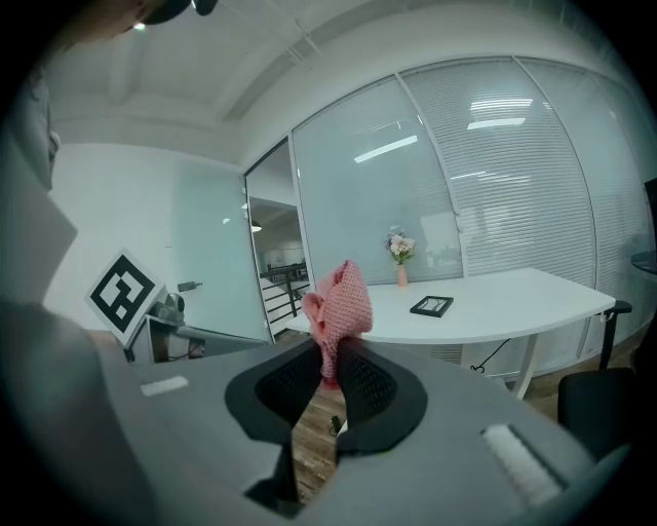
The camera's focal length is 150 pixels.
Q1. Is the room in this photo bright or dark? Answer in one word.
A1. Bright

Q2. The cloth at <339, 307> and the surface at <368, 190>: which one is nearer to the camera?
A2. cloth at <339, 307>

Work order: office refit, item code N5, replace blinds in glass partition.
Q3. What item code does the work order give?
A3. The work order gives the item code N5.

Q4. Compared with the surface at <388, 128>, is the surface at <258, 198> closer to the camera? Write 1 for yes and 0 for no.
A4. 0

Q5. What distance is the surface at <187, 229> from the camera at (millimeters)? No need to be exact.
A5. 1260

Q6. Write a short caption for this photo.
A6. Gripper holding a pink cloth in an office

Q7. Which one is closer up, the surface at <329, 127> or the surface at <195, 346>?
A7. surface at <195, 346>

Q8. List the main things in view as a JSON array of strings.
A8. ["gripper", "pink cloth", "white table", "vase of flowers", "black picture frame", "black chair", "glass partition", "black and white square marker"]

